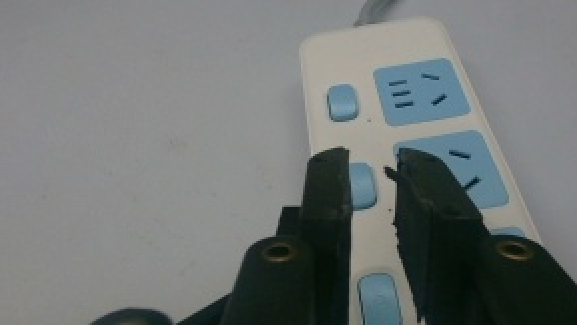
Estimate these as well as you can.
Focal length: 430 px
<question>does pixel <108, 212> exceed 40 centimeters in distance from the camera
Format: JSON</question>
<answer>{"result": false}</answer>
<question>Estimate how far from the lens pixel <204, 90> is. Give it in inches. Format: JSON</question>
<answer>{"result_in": 9.6}</answer>
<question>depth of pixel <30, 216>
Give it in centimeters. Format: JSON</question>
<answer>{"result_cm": 21.3}</answer>
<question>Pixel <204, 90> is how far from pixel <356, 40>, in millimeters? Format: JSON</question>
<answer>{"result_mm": 90}</answer>
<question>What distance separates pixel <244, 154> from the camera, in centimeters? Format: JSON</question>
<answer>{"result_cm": 21.1}</answer>
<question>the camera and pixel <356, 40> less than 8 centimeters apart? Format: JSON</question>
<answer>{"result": false}</answer>
